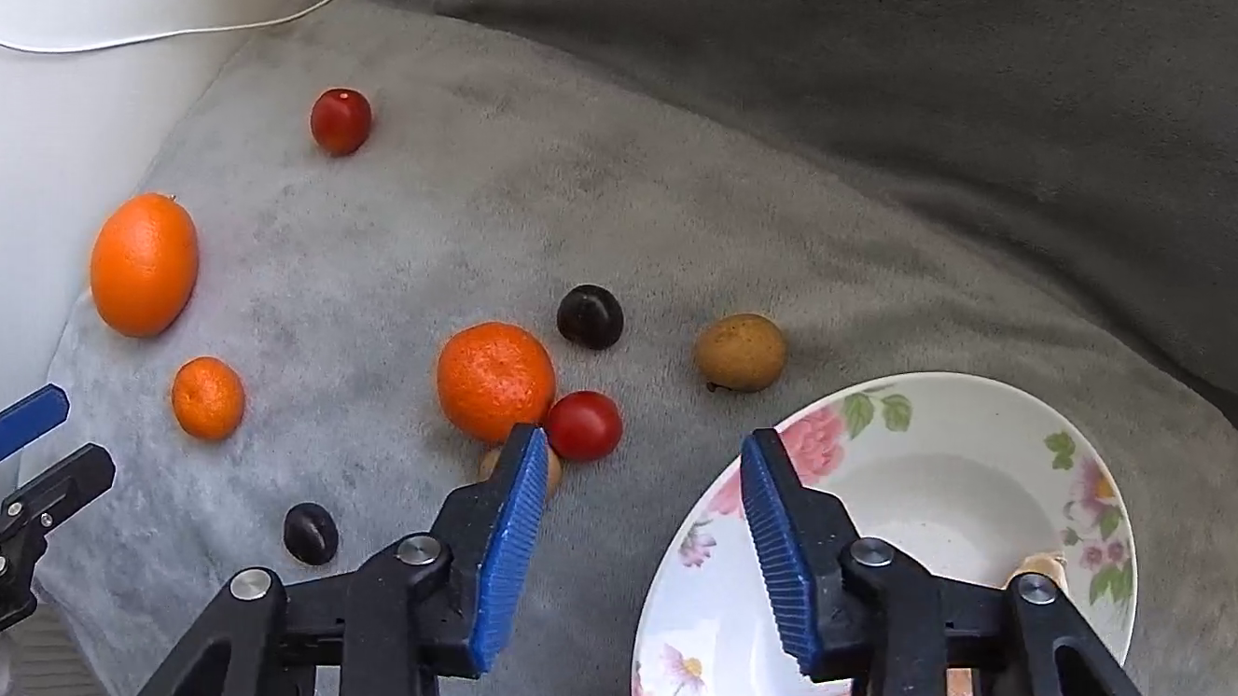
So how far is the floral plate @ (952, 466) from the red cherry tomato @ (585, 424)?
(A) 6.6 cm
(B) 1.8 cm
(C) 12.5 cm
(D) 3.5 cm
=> C
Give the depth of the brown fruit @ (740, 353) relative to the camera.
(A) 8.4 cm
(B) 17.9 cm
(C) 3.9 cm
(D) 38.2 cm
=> B
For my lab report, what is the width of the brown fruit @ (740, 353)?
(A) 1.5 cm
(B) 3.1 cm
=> B
